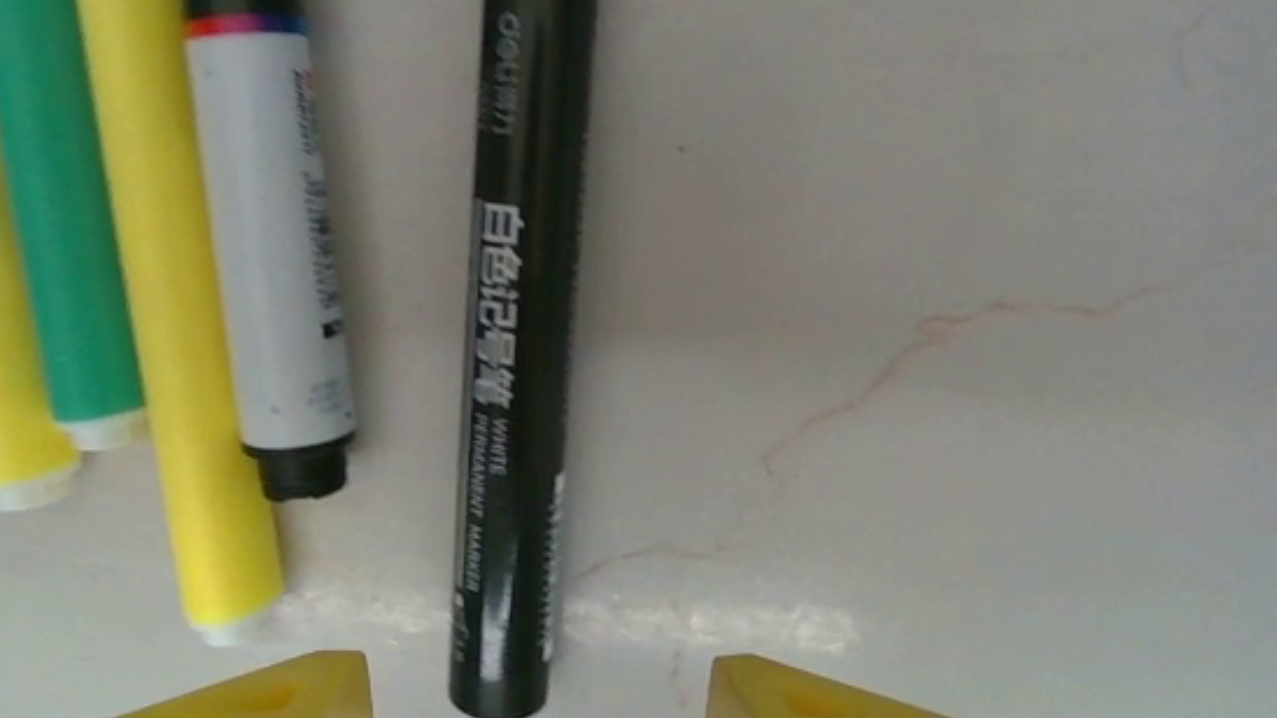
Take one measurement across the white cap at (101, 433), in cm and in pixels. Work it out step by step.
Actual size ≈ 1.1 cm
Edges: (70, 439), (146, 426)
Size in the image = √((146 - 70)² + (439 - 426)²) = 77 px
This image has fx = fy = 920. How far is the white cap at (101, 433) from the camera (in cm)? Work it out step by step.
Distance from the camera = focal length × actual size / size in the image = 920 × 1.1 / 77 = 13.1 cm
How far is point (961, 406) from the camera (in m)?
0.125
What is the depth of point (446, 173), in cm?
12.9
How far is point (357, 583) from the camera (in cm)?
14.8
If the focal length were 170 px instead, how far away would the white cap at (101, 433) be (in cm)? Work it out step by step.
Distance from the camera = focal length × actual size / size in the image = 170 × 1.1 / 77 = 2.4 cm
